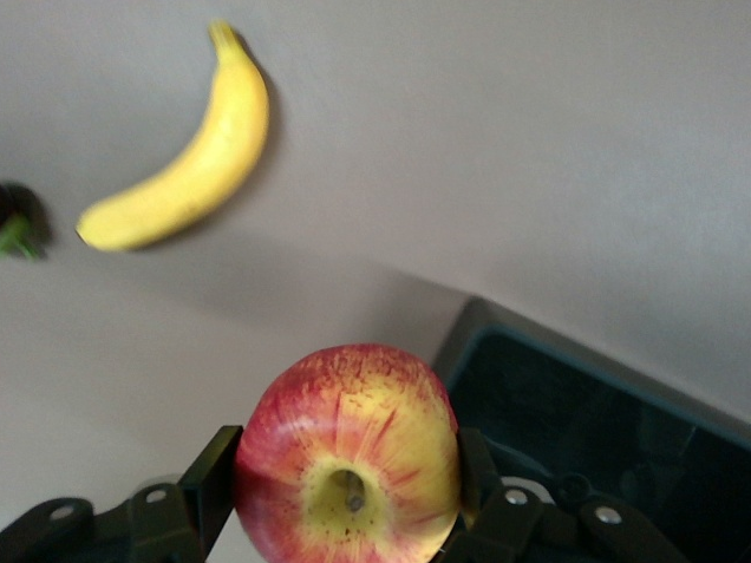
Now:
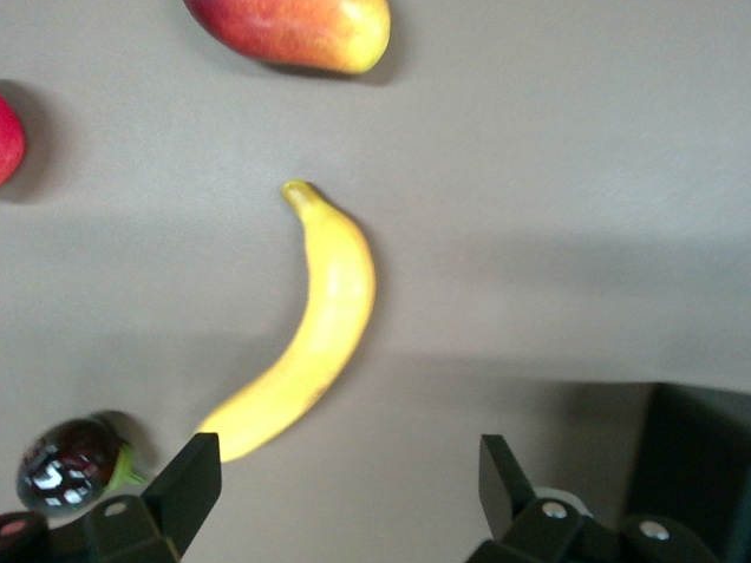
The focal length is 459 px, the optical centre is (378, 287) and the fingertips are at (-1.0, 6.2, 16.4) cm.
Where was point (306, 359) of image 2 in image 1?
[188, 177]
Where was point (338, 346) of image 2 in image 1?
[217, 174]
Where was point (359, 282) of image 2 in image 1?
[247, 124]
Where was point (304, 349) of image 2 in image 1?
[188, 168]
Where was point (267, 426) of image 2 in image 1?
[139, 225]
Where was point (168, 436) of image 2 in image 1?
[64, 220]
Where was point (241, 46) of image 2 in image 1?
out of view
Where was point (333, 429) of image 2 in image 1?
[203, 253]
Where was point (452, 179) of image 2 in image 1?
[358, 69]
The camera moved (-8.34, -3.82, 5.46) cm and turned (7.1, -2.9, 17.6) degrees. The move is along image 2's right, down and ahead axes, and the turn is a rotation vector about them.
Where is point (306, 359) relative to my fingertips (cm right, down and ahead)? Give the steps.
Match in image 1: (188, 177)
Lens distortion: small
With the camera's turn undone = (188, 177) rotated by (-7.1, 2.9, -17.6) degrees = (202, 293)
Disparity in x = 202 − 306 = -104 px
Pixels from centre = 202 − 378 = -176 px
Depth = (focal length × move right − pixels from centre × move ahead) / disparity = (459 × (-8.34) − (-176) × 5.46) / (-104) = (-3828.06 − (-960.96)) / (-104) = -2867.1 / (-104) = 27.6 cm
Right of the camera = (x − centre x) × depth / focal length = (306 − 378) × 27.6 / 459 = -4.3 cm
Down from the camera = (y − centre y) × depth / focal length = (359 − 287) × 27.6 / 459 = 4.3 cm
From the fingertips = (right, down, depth) − fingertips = (-4.3, 4.3, 27.6) − (-1.0, 6.2, 16.4) = (-3.3, -1.9, 11.2) cm
If I closed now, would that point be between the fingertips? no
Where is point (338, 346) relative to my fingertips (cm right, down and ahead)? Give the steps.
Match in image 1: (217, 174)
Lens distortion: small
With the camera's turn undone = (217, 174) rotated by (-7.1, 2.9, -17.6) degrees = (228, 282)
Disparity in x = 228 − 338 = -110 px
Pixels from centre = 228 − 378 = -150 px
Depth = (focal length × move right − pixels from centre × move ahead) / disparity = (459 × (-8.34) − (-150) × 5.46) / (-110) = (-3828.06 − (-819)) / (-110) = -3009.06 / (-110) = 27.4 cm
Right of the camera = (x − centre x) × depth / focal length = (338 − 378) × 27.4 / 459 = -2.4 cm
Down from the camera = (y − centre y) × depth / focal length = (346 − 287) × 27.4 / 459 = 3.5 cm
From the fingertips = (right, down, depth) − fingertips = (-2.4, 3.5, 27.4) − (-1.0, 6.2, 16.4) = (-1.4, -2.7, 11.0) cm
If I closed now, would that point be between the fingertips? no
